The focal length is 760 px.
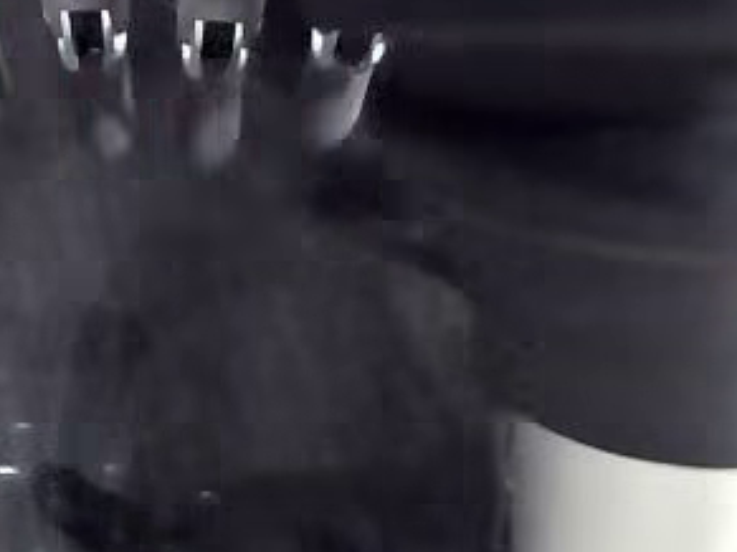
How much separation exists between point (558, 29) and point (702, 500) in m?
0.041

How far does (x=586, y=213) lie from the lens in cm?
5.7

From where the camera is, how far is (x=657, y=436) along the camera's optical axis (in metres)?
0.067

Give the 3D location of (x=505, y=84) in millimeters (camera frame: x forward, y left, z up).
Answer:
(56, -9, 14)

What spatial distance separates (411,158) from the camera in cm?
6.2

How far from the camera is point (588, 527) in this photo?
0.075m

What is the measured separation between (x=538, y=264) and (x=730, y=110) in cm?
1.7

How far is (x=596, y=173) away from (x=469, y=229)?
11mm

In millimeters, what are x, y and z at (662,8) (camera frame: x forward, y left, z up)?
(49, -17, 16)

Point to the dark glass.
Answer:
(122, 449)

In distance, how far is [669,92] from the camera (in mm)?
51

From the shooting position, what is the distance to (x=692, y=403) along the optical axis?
65 mm

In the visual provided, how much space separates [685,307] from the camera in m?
0.060

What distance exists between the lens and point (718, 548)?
0.071 metres
